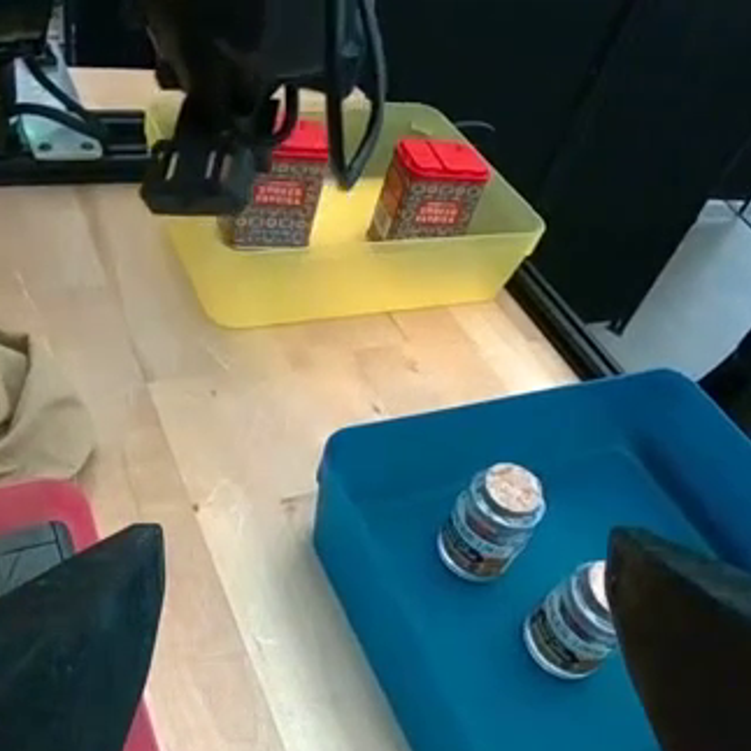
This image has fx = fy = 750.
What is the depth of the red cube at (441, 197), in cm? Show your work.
Physical span ≈ 7.0 cm
Endpoints: (384, 180), (475, 208)
Span in pixels = √((475 - 384)² + (208 - 180)²) = 95 px
Distance = focal length · physical span / span in pixels = 750 · 7.0 / 95 = 55.3 cm
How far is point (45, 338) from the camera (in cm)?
44.9
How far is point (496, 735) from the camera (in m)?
0.35
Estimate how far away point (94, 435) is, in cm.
38.3
